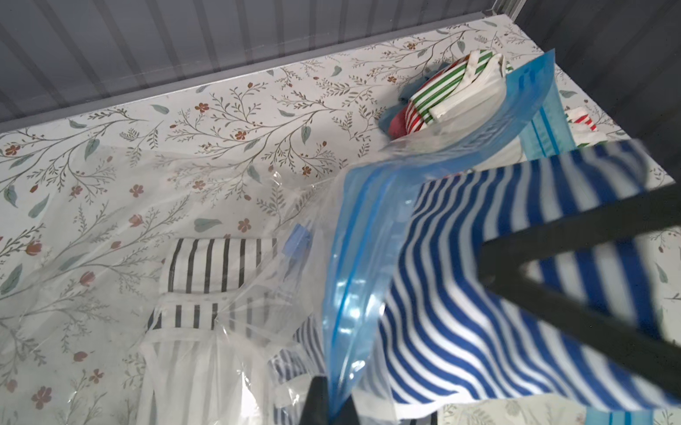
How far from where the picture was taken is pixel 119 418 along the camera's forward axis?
0.254 meters

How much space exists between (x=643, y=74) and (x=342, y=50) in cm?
47.8

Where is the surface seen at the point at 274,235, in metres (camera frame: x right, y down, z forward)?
(-0.080, 0.026, 0.351)

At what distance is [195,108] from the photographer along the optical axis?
1.398 ft

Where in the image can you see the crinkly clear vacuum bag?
(357, 244)

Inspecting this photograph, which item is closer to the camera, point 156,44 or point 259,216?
point 259,216

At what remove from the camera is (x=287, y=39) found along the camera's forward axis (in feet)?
1.652

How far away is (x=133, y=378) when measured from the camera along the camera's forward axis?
0.269 m

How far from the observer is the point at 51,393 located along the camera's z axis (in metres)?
0.255

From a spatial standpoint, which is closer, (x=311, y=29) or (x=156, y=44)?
(x=156, y=44)

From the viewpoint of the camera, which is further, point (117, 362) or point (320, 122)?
point (320, 122)

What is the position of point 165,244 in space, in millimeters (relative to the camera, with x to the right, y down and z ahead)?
(-202, 35, 330)

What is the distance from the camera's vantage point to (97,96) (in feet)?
1.425

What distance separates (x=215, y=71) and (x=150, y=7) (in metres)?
0.117

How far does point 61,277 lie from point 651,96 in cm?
84.3

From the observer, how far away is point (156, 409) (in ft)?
0.853

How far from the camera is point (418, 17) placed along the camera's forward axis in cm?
59.4

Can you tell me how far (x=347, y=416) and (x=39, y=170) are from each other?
1.584 feet
